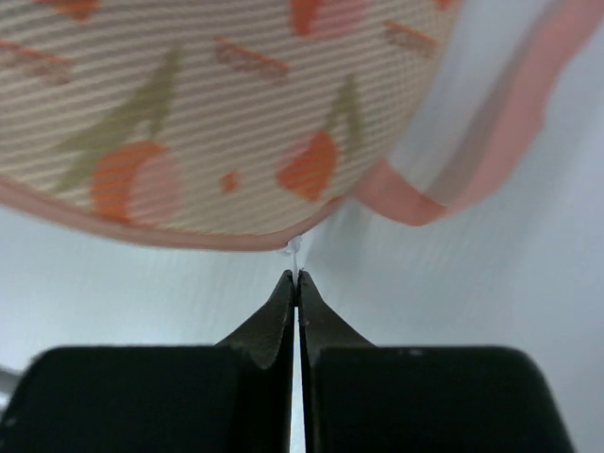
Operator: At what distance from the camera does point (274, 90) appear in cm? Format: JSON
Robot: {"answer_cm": 12.7}
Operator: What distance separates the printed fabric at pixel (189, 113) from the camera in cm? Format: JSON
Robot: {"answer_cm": 12.0}
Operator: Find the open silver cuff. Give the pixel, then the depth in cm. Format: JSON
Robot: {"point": null, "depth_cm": null}
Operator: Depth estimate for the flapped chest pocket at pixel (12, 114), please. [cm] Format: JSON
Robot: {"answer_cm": null}
